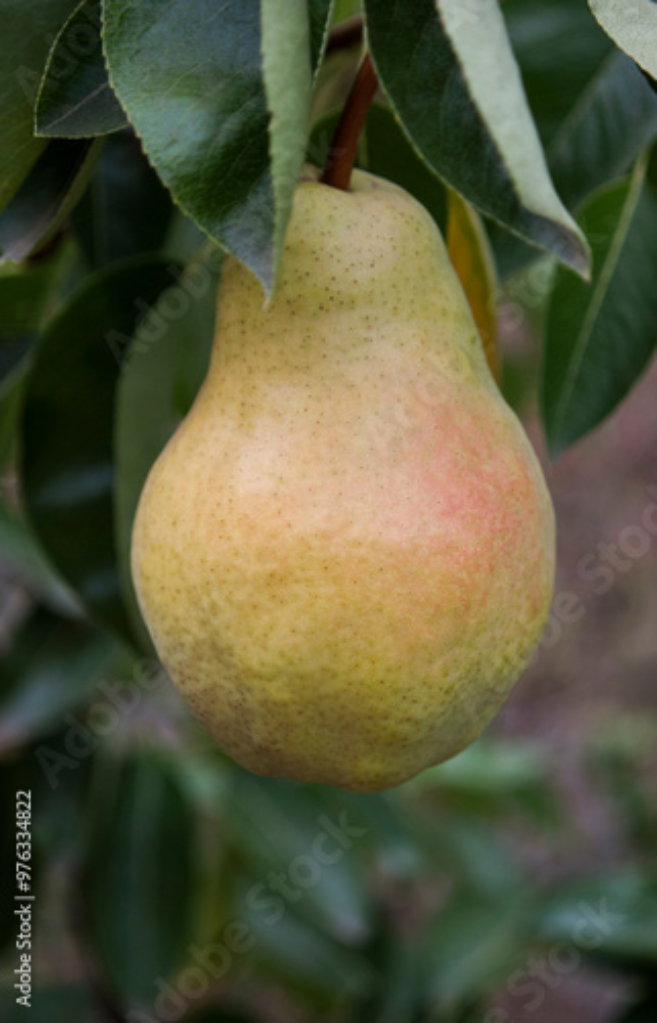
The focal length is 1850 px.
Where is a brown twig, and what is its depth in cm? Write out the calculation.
Location: (351, 127)
Endpoints: (332, 187), (371, 58)
Apparent size = sqrt((371 - 332)^2 + (187 - 58)^2) = 135 px
Actual size: about 2.4 cm
Distance from the camera = focal length * actual size / apparent size = 1850 * 2.4 / 135 = 32.9 cm
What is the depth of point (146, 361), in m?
0.366
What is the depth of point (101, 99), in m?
0.302
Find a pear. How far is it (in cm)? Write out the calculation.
Location: (348, 510)
Endpoints: (342, 786), (355, 172)
Apparent size = sqrt((355 - 342)^2 + (786 - 172)^2) = 614 px
Actual size: about 10.2 cm
Distance from the camera = focal length * actual size / apparent size = 1850 * 10.2 / 614 = 30.7 cm
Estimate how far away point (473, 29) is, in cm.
28.5
